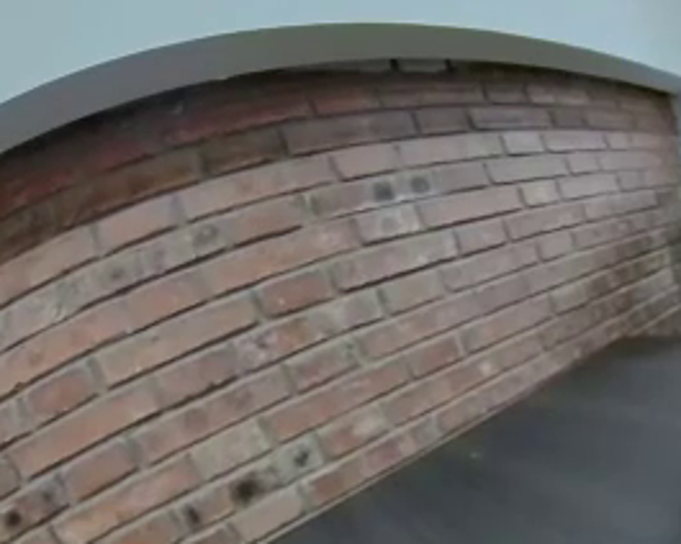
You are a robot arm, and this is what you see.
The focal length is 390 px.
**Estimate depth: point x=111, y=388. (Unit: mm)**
520mm

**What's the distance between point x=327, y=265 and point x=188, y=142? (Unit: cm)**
28.0cm

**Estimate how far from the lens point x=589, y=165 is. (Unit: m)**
0.839m

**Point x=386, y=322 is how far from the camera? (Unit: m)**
0.632m

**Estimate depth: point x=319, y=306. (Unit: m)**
0.611m

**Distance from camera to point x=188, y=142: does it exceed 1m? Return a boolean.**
false

